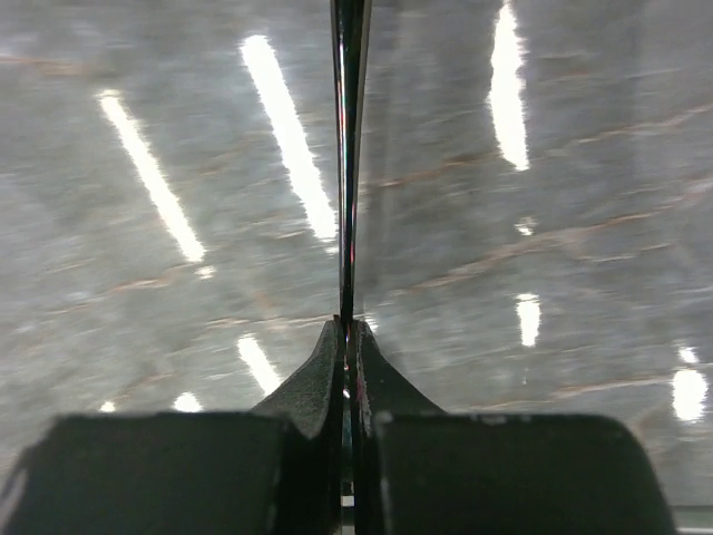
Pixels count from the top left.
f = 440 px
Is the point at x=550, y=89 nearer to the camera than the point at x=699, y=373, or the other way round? point at x=550, y=89
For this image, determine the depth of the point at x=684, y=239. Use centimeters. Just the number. 12.8
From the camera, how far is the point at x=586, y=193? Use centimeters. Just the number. 12.5
